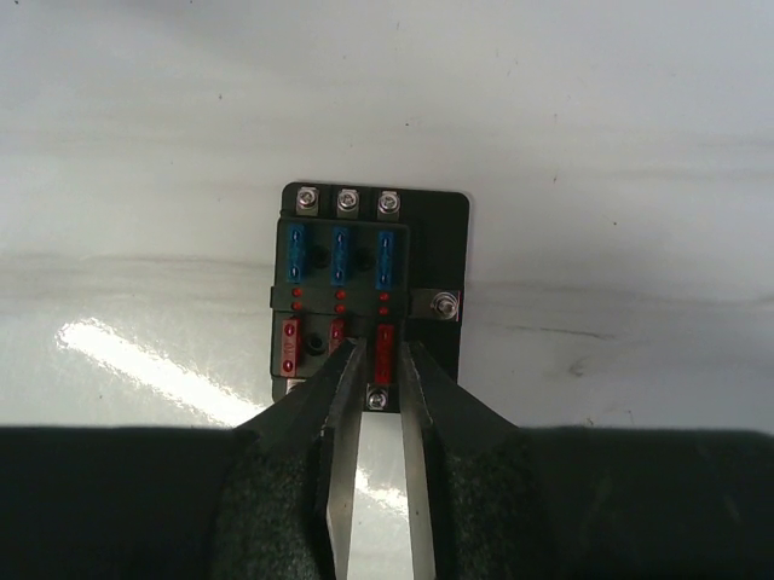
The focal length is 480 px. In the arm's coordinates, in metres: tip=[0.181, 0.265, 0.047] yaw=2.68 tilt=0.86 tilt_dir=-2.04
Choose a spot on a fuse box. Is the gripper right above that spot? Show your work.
Fuse box: at (373, 290)
Where the gripper would land: (374, 343)
Error right in the image ≈ 0.000 m
Error up in the image ≈ 0.019 m
Image right, in the arm's axes = (cos(yaw), sin(yaw)) = (cos(2.68), sin(2.68)) = (-0.895, 0.445)
Image up, in the arm's axes = (-sin(yaw), cos(yaw)) = (-0.445, -0.895)
Move = error right * image right + error up * image up = 0.000 * (-0.895, 0.445) + 0.019 * (-0.445, -0.895) = (-0.008, -0.017) m
Target = tip + move = (0.181, 0.265) + (-0.008, -0.017) = (0.173, 0.248) m
Distance to move = sqrt((-0.008)^2 + (-0.017)^2) = 0.019 m
Lined up (within 0.02 m)? 0.019 < 0.02, so yes
